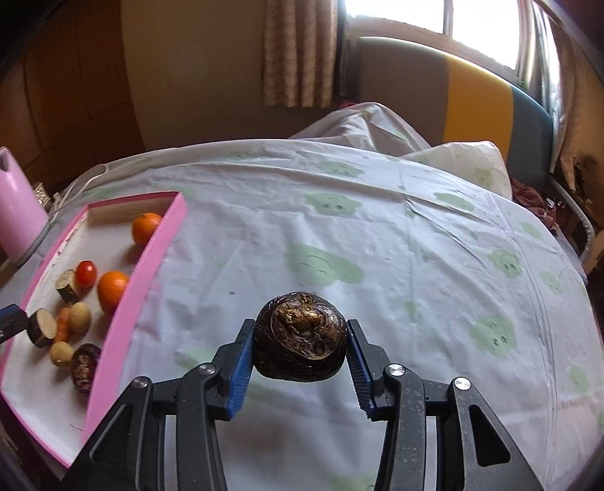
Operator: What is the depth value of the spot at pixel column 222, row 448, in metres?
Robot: 0.103 m
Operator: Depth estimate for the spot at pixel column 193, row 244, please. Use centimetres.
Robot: 22.2 cm
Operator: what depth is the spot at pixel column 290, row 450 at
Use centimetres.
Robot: 10.5 cm
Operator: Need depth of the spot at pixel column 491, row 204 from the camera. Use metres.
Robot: 0.287 m
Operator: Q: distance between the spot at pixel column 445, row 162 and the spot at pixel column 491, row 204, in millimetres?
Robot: 201 mm
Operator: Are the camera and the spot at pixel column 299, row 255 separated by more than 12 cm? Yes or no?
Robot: Yes
